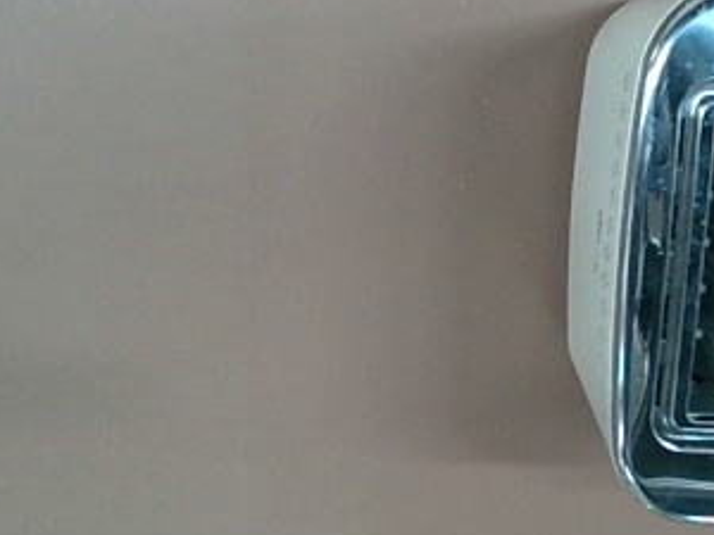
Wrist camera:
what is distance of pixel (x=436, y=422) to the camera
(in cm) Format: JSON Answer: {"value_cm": 60.2}
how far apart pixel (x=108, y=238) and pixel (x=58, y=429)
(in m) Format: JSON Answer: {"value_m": 0.134}
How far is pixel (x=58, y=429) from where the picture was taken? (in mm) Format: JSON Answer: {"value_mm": 625}
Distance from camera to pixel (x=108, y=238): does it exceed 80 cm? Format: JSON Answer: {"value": false}
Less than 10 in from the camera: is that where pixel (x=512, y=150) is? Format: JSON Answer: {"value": false}
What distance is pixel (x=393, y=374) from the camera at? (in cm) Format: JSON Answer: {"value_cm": 59.7}
